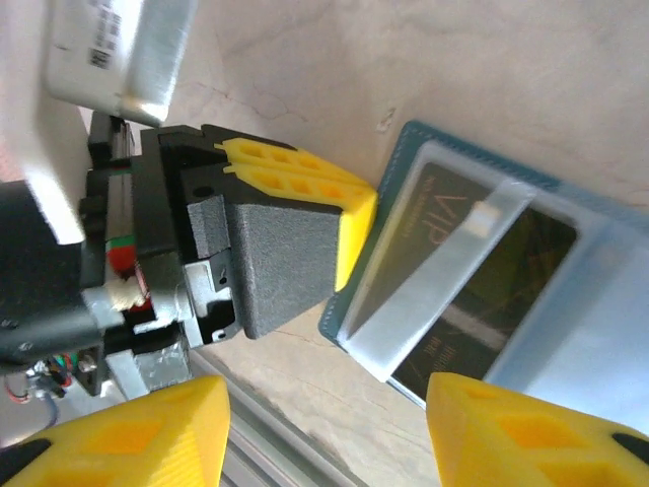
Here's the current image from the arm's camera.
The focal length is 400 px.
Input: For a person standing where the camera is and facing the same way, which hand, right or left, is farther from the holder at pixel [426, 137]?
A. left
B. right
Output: A.
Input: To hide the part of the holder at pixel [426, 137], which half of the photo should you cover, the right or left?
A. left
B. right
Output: B.
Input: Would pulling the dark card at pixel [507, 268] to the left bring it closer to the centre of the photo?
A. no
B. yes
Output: B.
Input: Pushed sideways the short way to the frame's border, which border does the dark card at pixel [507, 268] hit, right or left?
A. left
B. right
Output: B.
